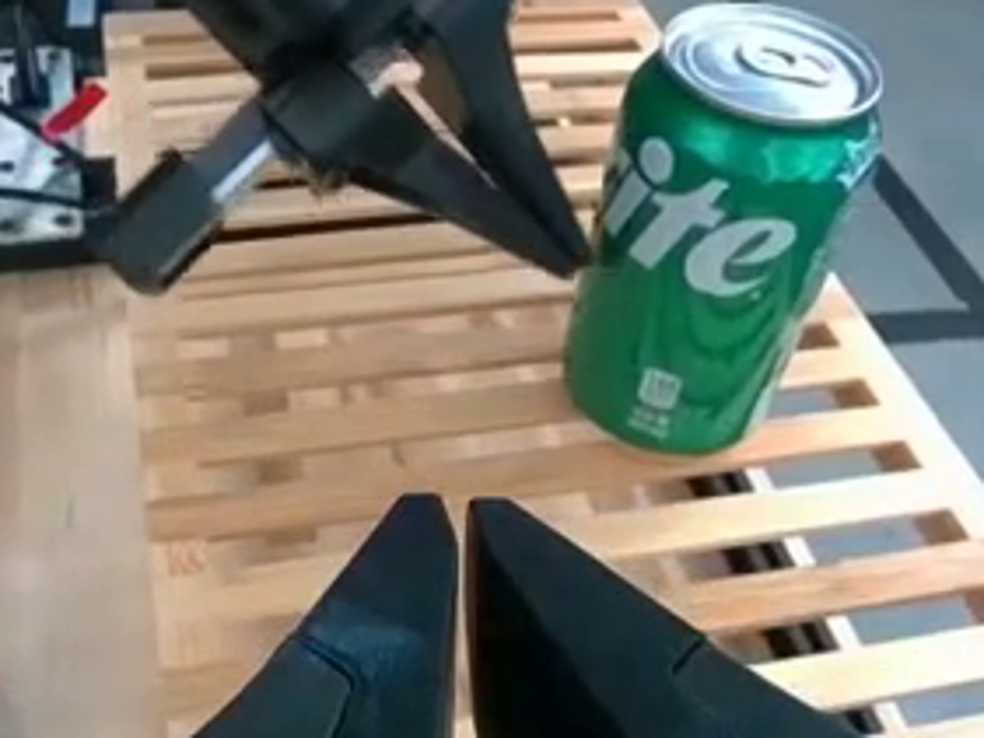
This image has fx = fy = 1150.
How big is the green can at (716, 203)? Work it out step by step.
Actual size ≈ 12.7 cm
Edges: (618, 434), (797, 16)
Apparent size = √((797 − 618)² + (434 − 16)²) = 455 px
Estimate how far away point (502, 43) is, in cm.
29.6
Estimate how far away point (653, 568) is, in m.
0.326
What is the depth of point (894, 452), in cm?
36.3
